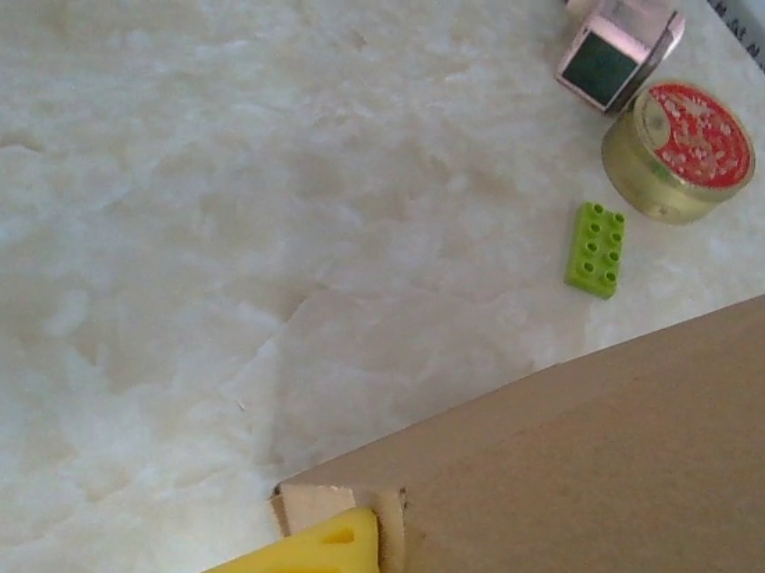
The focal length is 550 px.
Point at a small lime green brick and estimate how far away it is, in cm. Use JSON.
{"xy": [593, 267], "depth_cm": 34.4}
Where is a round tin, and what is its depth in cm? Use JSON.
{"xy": [676, 153], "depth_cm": 36.5}
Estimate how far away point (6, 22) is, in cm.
31.7
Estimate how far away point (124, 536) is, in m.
0.238
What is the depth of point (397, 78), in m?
0.379
